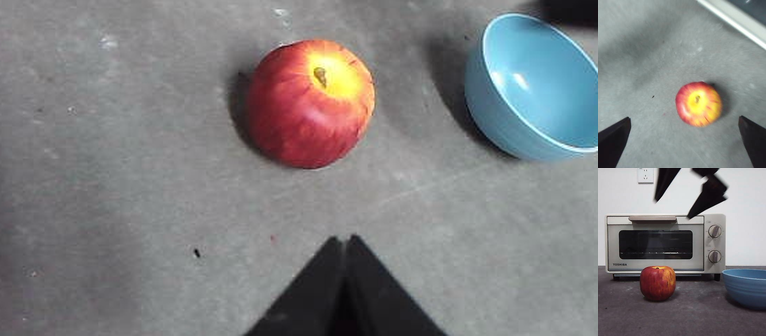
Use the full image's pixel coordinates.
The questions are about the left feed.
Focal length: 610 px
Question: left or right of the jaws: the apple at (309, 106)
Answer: Looks like left.

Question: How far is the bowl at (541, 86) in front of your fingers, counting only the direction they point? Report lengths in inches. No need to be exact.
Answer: Close to 15 inches.

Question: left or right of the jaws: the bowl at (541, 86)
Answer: Right, judging by the image.

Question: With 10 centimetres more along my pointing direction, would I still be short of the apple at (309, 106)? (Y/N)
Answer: Y.

